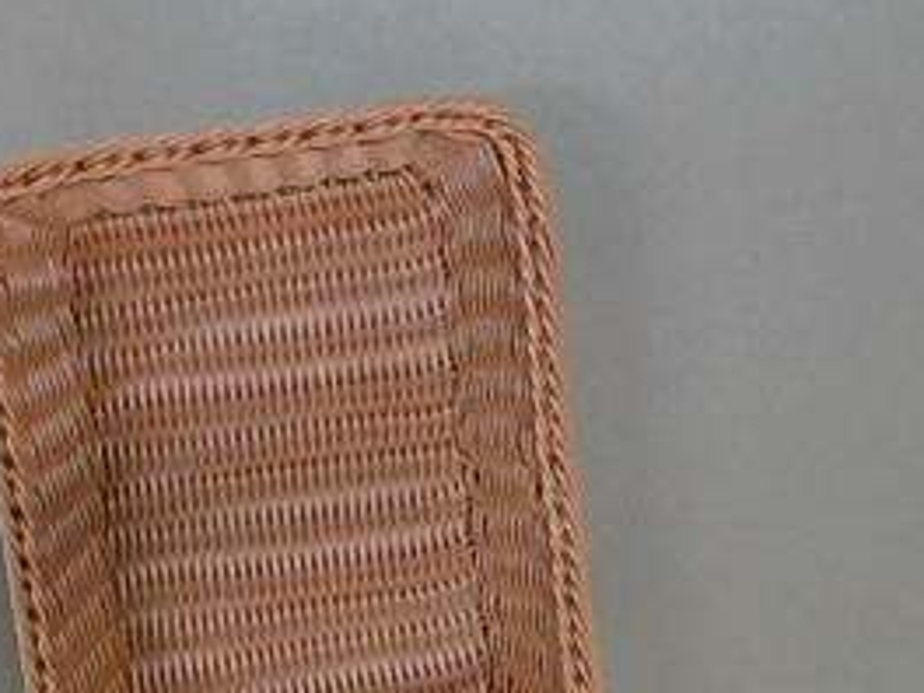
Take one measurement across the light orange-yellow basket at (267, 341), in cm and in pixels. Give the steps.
True size ≈ 24.2 cm
Edge pixels: (8, 546), (573, 471)
Size in the image = sqrt((573 - 8)^2 + (546 - 471)^2) = 570 px
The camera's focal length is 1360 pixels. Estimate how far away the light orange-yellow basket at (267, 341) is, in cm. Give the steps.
Distance = focal length * true size / size in the image = 1360 * 24.2 / 570 = 57.7 cm
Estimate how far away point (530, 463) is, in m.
0.58
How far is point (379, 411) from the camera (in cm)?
62.3
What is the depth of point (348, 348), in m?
0.62
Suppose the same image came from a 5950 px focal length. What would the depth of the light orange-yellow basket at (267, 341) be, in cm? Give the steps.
Distance = focal length * true size / size in the image = 5950 * 24.2 / 570 = 252.6 cm
